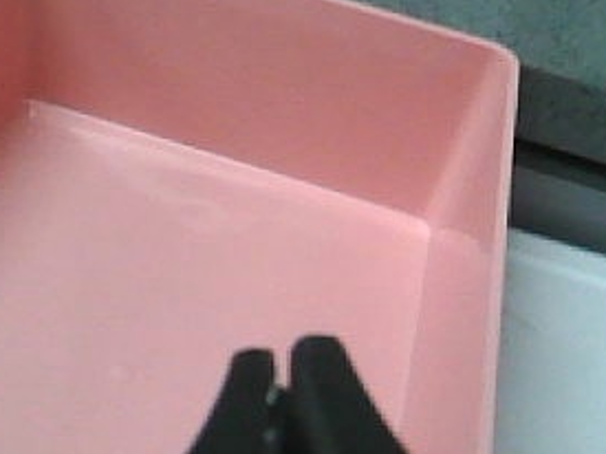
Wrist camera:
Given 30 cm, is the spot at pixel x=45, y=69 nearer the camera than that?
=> no
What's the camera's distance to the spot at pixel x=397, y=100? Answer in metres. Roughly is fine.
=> 0.50
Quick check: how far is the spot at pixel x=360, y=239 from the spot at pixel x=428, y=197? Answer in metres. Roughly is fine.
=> 0.04
